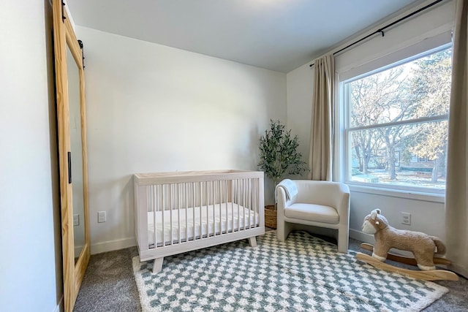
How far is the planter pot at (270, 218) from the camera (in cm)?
285.4
